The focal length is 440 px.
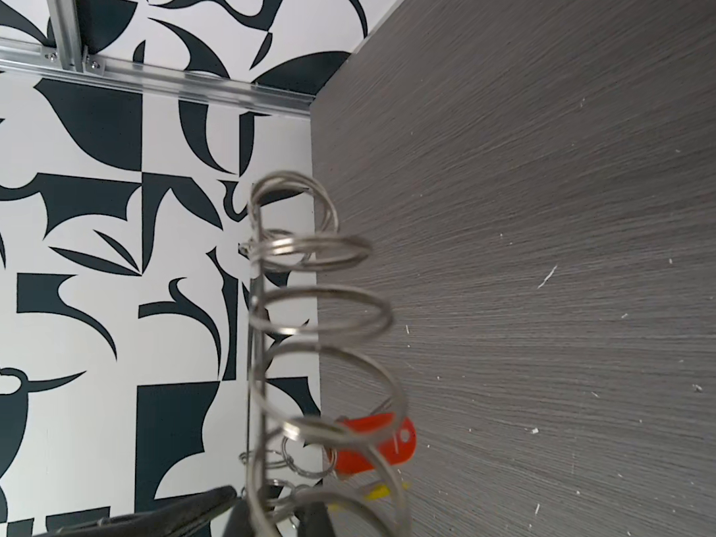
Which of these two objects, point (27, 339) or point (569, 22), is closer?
point (569, 22)

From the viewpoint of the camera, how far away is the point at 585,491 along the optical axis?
35.4 centimetres

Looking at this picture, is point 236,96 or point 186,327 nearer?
point 186,327

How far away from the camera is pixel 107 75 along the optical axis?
65.2 centimetres

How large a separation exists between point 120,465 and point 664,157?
0.715m

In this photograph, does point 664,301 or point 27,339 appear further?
point 27,339

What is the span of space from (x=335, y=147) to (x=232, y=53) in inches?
8.53

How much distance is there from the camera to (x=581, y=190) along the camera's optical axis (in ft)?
1.189

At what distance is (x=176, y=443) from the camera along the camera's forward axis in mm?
666

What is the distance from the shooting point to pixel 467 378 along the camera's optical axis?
0.454m

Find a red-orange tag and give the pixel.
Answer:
(355, 460)

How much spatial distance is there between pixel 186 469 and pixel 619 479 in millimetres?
585

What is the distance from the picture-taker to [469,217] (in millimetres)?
458

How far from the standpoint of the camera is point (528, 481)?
39.3cm

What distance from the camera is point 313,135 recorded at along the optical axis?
782 millimetres

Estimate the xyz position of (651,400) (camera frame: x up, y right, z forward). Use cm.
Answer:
(-7.9, 18.2, 32.0)

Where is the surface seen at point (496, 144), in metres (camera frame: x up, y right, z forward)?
(0.105, 0.120, 0.431)

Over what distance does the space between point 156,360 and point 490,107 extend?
0.570 m
